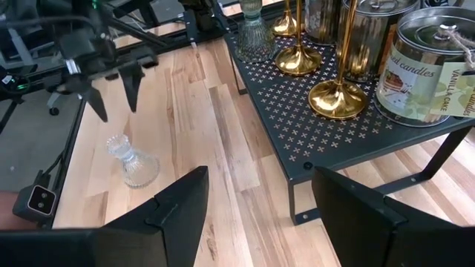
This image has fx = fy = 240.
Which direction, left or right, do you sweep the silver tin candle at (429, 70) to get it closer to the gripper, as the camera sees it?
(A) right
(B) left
(B)
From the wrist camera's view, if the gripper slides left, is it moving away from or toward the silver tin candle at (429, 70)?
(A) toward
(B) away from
(B)
